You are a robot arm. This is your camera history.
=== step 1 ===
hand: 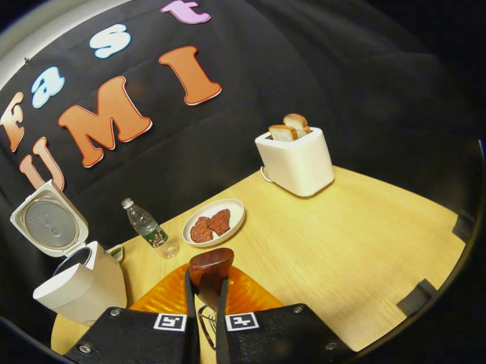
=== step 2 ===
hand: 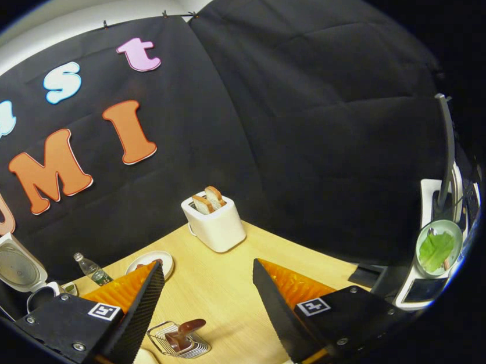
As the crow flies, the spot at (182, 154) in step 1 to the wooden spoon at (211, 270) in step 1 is 678 millimetres.
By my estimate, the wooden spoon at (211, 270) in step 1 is 94 millimetres from the camera.
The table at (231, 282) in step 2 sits 427 millimetres from the camera.
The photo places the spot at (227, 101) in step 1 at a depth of 696 millimetres.
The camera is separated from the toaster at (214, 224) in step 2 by 507 millimetres.
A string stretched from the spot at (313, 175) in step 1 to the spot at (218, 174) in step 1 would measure 447 millimetres.
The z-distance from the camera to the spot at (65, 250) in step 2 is 509 millimetres.
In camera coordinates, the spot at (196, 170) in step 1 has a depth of 744 millimetres.
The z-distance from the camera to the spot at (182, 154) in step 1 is 708 millimetres.
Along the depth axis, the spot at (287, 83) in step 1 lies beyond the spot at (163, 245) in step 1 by 292 millimetres.
